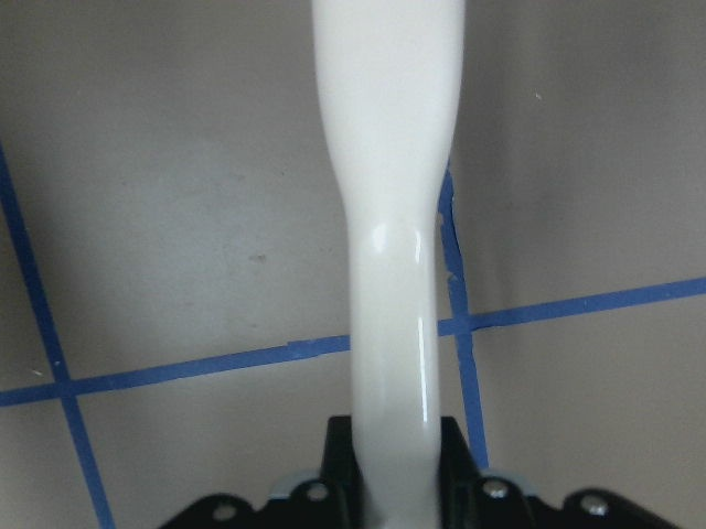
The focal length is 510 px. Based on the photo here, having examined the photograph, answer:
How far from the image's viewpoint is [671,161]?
280 mm

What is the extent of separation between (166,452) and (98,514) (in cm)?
6.4

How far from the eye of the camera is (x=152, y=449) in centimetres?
31.5

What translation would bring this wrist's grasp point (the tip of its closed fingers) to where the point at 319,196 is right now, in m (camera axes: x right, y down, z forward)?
(-0.032, -0.096, 0.123)

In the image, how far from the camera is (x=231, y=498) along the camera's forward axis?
10.9 cm

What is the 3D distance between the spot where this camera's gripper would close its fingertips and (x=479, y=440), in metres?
0.173

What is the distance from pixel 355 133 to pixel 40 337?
0.265 meters

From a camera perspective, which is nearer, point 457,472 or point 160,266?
point 457,472

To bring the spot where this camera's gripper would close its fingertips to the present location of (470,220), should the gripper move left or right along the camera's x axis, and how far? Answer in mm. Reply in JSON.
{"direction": "right", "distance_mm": 53}

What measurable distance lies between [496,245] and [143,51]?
8.54 inches

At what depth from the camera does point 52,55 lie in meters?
0.268

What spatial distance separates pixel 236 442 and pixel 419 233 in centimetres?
23.6

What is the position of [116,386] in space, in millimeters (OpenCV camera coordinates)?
(-142, 72, 306)

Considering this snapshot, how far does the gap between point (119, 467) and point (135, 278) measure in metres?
0.123

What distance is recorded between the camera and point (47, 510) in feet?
1.063

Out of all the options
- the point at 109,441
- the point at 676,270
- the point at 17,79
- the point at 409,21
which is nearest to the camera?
the point at 409,21

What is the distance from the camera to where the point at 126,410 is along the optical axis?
0.310m

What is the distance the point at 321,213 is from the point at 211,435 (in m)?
0.153

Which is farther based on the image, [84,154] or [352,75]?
[84,154]

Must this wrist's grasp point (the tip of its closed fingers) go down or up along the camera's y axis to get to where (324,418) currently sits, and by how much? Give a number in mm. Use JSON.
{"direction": "down", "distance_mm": 35}

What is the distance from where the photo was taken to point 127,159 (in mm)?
279

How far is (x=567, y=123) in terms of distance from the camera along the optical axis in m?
0.276

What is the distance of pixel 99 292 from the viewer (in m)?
0.295

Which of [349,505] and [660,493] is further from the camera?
[660,493]

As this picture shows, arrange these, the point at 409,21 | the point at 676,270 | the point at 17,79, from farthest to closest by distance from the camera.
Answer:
the point at 676,270 > the point at 17,79 > the point at 409,21

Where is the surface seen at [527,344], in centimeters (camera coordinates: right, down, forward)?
(10.2, 4.6, 30.1)

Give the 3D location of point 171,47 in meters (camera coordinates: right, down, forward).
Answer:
(-0.096, -0.115, 0.268)
